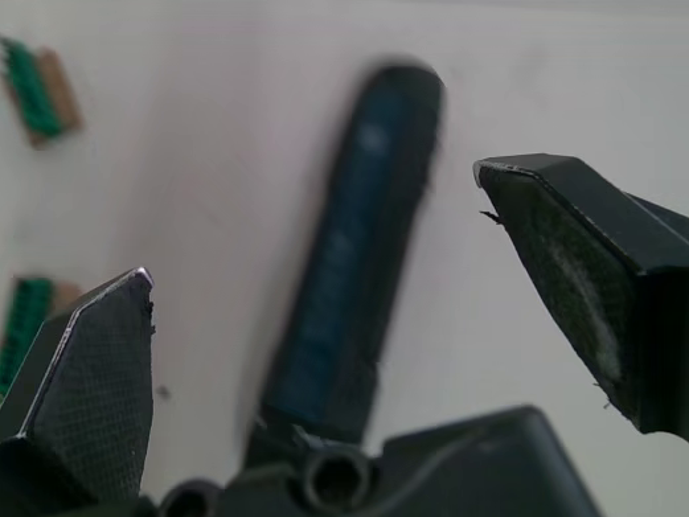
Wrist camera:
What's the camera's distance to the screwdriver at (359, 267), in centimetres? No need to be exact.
18 centimetres
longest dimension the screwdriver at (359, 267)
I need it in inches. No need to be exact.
6 inches
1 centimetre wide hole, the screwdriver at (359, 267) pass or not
No
